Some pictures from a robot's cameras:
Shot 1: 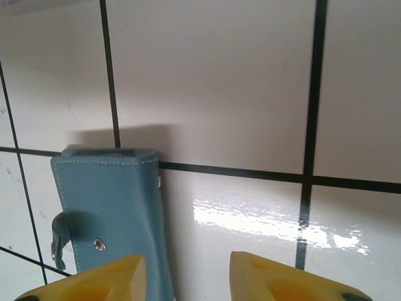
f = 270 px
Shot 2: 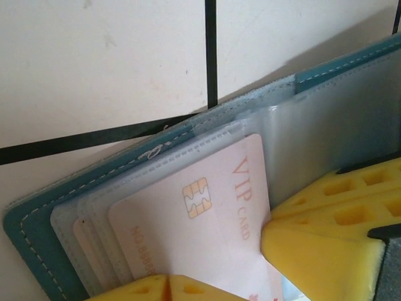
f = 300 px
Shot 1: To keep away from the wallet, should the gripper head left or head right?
Right.
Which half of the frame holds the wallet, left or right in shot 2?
Right.
